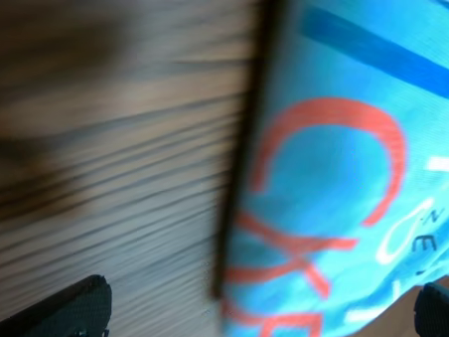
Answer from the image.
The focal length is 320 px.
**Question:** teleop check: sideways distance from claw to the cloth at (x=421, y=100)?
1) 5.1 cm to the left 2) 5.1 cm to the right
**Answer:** 2

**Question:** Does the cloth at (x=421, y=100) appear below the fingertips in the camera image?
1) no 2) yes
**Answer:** 1

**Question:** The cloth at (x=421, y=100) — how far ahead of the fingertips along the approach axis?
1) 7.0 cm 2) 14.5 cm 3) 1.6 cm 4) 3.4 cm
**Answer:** 4

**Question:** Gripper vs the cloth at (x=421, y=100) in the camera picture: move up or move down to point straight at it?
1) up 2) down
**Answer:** 1

